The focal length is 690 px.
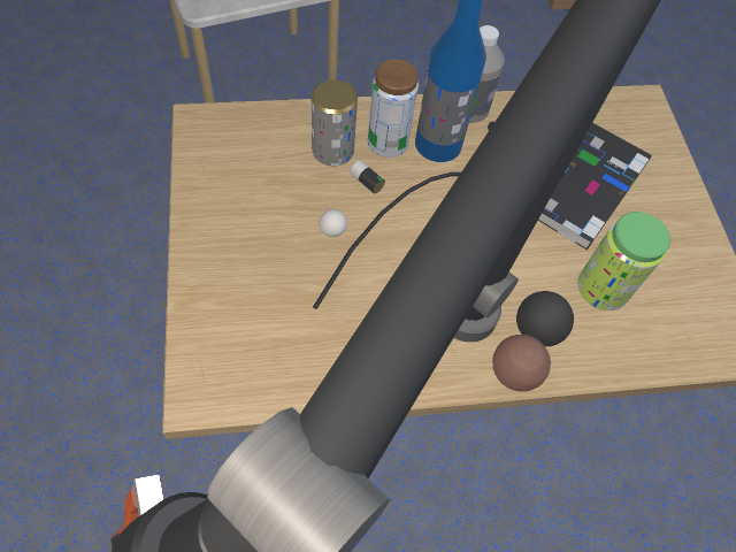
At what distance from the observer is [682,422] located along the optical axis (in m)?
1.77

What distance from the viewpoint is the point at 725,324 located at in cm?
97.0

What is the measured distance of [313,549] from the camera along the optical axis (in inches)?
12.28

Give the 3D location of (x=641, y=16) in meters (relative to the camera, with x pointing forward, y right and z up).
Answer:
(0.458, 0.181, 0.172)

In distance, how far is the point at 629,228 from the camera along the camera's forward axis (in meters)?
0.86

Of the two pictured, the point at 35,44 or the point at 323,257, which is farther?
the point at 35,44

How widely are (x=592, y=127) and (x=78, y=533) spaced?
1375 millimetres

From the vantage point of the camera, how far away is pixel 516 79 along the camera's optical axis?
2354 millimetres

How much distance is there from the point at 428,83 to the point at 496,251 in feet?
2.10

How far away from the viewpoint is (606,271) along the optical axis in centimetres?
89.8

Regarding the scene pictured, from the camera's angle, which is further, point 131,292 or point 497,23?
point 497,23

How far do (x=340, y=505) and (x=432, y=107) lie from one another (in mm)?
767

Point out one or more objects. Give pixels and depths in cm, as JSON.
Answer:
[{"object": "ball", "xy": [521, 362], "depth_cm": 84.6}, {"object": "book", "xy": [593, 185], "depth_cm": 105.4}, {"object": "jar", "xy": [392, 107], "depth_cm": 98.0}, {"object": "can", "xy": [334, 122], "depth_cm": 97.8}]

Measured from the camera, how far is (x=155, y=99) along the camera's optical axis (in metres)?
2.21

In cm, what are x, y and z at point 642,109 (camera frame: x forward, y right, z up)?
(116.9, 46.5, 28.2)

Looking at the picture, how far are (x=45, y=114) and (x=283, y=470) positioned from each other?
2149 millimetres

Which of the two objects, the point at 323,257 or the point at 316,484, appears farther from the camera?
the point at 323,257

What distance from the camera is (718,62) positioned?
2.46 m
